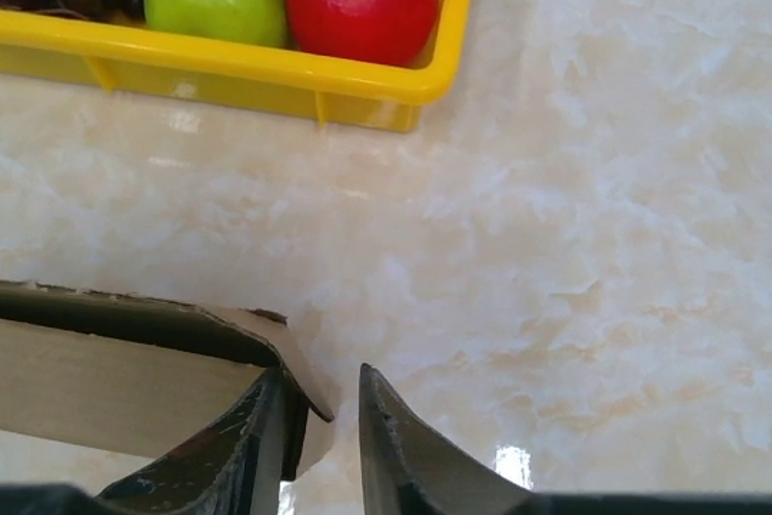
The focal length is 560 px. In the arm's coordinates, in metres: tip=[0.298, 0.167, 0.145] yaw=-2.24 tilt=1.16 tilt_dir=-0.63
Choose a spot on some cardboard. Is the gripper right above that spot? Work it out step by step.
Cardboard: at (90, 369)
Going straight down, the gripper lands at: (346, 419)
Gap right in the picture ≈ -0.064 m
Gap up in the picture ≈ 0.002 m
Picture right, in the arm's axes = (cos(yaw), sin(yaw)) = (cos(-2.24), sin(-2.24)) = (-0.620, -0.784)
Picture up, in the arm's axes = (-sin(yaw), cos(yaw)) = (0.784, -0.620)
Move = gap right × picture right + gap up × picture up = -0.064 × (-0.620, -0.784) + 0.002 × (0.784, -0.620) = (0.041, 0.049) m
New position = tip + move = (0.298, 0.167) + (0.041, 0.049) = (0.339, 0.216) m
Distance to move = √(0.041² + 0.049²) = 0.064 m
Lined up (within 0.02 m)? 0.064 ≥ 0.02, so no
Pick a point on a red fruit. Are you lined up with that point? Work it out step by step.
Red fruit: at (355, 6)
Going straight down, the gripper lands at: (346, 419)
Gap right in the picture ≈ 0.007 m
Gap up in the picture ≈ 0.181 m
Picture right, in the arm's axes = (cos(yaw), sin(yaw)) = (cos(-2.24), sin(-2.24)) = (-0.620, -0.784)
Picture up, in the arm's axes = (-sin(yaw), cos(yaw)) = (0.784, -0.620)
Move = gap right × picture right + gap up × picture up = 0.007 × (-0.620, -0.784) + 0.181 × (0.784, -0.620) = (0.138, -0.118) m
New position = tip + move = (0.298, 0.167) + (0.138, -0.118) = (0.436, 0.049) m
Distance to move = √(0.138² + (-0.118)²) = 0.182 m
Lined up (within 0.02 m)? 0.182 ≥ 0.02, so no
